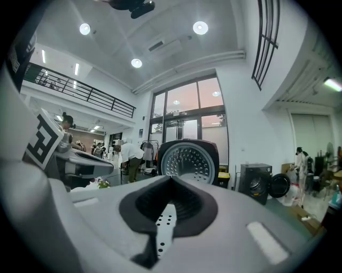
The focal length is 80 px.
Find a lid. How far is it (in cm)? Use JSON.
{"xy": [188, 157], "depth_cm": 30.0}
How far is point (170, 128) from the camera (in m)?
3.494
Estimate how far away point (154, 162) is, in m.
2.966
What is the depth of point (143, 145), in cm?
337.9
